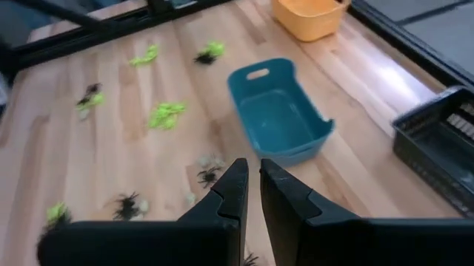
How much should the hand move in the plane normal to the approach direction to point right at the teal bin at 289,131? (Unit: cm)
6.6 cm to the right / 6.7 cm down
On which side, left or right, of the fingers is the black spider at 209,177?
left
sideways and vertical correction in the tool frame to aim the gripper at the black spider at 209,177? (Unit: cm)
4.5 cm to the left / 11.7 cm down
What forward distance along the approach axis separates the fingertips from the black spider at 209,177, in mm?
186 mm
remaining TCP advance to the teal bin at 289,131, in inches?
9.0 in
